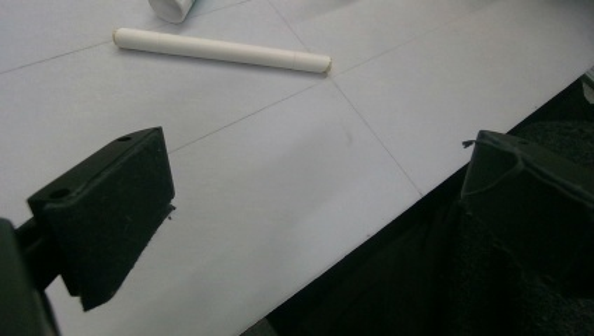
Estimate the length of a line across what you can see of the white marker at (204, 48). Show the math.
Physical size ≈ 14.6 cm
Opposite edges: (112, 37), (330, 64)
Size in the image = √((330 − 112)² + (64 − 37)²) = 220 px
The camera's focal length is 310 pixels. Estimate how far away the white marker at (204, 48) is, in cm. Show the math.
Distance from the camera = focal length × physical size ÷ size in the image = 310 × 14.6 ÷ 220 = 20.6 cm
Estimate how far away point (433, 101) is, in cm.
23.9
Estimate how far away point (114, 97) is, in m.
0.187
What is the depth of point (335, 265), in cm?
17.6
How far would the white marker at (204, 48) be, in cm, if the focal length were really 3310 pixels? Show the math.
Distance from the camera = focal length × physical size ÷ size in the image = 3310 × 14.6 ÷ 220 = 219.7 cm
